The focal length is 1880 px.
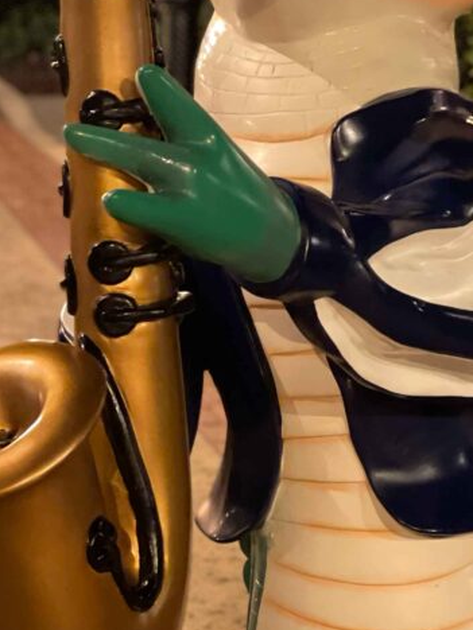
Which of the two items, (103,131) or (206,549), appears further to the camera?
(206,549)

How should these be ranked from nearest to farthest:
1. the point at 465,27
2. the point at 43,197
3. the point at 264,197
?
the point at 264,197 → the point at 465,27 → the point at 43,197

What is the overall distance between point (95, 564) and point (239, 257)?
43 centimetres

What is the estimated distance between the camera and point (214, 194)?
7.22ft

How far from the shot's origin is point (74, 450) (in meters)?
2.23

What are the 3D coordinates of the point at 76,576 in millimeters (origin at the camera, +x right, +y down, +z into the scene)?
(-195, 319, 2321)

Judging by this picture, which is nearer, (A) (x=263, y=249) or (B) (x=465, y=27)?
(A) (x=263, y=249)

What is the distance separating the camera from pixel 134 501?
2.40 meters

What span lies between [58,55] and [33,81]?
14.7 meters

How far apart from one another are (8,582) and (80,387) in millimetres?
269

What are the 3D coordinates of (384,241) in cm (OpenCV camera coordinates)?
(19, -9, 236)

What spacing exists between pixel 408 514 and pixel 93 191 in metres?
0.58

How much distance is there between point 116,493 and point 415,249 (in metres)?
0.49

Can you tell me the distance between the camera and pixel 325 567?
8.15 ft

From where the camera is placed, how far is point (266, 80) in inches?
98.3

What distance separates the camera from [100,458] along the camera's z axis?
2.38m

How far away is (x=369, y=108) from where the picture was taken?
2.42 metres

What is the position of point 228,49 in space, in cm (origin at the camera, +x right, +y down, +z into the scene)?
(-1, -36, 255)

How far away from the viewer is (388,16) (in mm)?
2506

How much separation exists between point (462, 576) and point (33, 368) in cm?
65

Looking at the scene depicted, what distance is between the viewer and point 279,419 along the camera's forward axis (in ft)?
8.31

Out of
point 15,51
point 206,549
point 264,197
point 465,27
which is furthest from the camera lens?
point 15,51

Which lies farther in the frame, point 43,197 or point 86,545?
point 43,197
